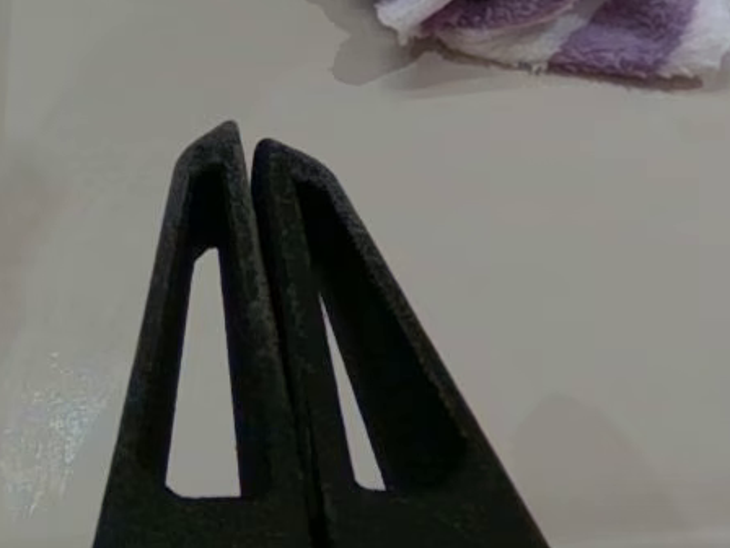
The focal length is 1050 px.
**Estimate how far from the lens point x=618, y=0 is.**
0.276 m.

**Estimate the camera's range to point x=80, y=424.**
0.223 m.

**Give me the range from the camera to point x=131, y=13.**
0.286 m.

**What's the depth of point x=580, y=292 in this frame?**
0.248 m.

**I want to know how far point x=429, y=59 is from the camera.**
0.283 m.

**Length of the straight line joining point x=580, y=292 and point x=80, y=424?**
0.116 m.

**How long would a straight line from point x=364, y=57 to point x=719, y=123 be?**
0.090 m.

